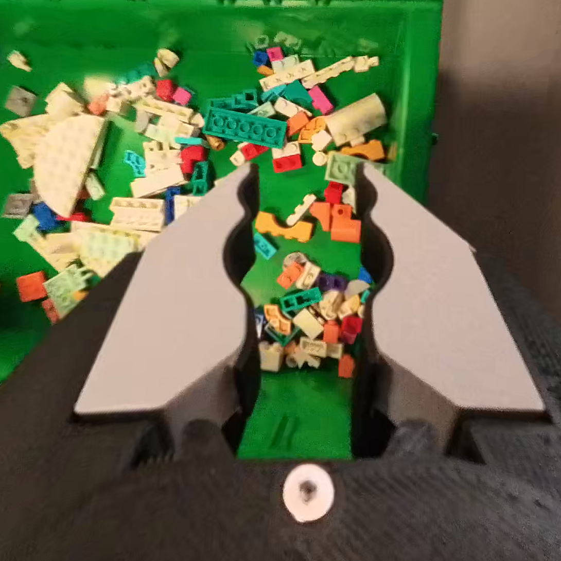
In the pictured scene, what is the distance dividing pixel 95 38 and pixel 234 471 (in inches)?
10.65

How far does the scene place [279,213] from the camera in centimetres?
24.3

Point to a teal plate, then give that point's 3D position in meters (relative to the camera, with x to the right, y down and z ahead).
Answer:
(244, 129), at (-0.021, -0.090, 0.231)

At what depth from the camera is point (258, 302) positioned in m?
0.252

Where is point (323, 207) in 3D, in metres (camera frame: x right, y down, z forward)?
(0.025, -0.044, 0.229)

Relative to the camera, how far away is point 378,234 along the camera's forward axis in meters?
0.102

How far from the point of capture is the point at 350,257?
238mm

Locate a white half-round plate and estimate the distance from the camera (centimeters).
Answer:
(65, 162), 25.3 centimeters

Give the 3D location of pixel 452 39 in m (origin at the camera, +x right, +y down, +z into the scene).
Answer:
(0.099, -0.139, 0.210)

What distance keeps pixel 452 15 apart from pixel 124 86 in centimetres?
20.1

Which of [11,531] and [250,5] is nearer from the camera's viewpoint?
[11,531]

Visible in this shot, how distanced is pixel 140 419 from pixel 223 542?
2.3cm

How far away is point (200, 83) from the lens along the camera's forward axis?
0.240m

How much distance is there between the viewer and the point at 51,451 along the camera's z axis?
0.065 m

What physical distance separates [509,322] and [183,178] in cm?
20.5

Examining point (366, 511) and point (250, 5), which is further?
point (250, 5)

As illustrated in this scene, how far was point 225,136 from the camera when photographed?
0.232 metres

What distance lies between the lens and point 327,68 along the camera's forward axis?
0.721 ft
